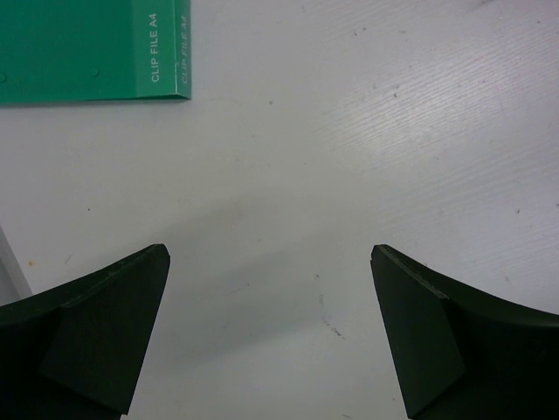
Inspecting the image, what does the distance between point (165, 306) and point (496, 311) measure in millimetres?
291

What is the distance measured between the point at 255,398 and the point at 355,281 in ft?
0.477

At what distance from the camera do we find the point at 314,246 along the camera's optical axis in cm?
29.3

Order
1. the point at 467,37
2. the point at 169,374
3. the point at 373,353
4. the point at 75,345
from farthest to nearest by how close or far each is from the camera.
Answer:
the point at 169,374 → the point at 373,353 → the point at 467,37 → the point at 75,345

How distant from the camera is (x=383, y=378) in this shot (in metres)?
0.301

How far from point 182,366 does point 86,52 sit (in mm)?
286

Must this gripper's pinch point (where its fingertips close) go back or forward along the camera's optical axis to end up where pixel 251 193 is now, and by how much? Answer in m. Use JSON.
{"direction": "forward", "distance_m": 0.143}

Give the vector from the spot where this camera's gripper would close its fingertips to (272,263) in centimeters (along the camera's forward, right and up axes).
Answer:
(14.9, -0.3, -2.6)

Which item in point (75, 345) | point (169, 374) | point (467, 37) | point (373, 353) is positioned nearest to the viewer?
point (75, 345)

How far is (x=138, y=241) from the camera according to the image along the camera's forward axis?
308 millimetres

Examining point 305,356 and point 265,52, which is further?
point 305,356

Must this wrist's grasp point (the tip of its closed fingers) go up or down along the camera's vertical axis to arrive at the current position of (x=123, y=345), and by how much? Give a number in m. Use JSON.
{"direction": "down", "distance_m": 0.026}

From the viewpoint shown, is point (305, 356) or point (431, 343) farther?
point (305, 356)

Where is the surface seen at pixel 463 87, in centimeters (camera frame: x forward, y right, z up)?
(26.7, 14.3, 10.0)

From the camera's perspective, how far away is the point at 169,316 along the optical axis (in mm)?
313

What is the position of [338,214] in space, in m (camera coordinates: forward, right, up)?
(0.288, 0.048, 0.000)

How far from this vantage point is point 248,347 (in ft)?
1.015

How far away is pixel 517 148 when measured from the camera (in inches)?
10.55

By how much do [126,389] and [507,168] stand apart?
29.7 cm

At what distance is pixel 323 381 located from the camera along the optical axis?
1.006 feet

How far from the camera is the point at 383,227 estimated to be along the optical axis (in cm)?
28.5

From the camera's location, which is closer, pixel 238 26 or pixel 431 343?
pixel 431 343

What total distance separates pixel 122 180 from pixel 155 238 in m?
0.059

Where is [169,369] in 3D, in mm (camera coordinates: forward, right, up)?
(320, -107, -146)

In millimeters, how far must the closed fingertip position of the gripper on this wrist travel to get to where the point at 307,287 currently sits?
158

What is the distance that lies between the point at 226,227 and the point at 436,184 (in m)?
0.179

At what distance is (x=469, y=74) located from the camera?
0.265 meters
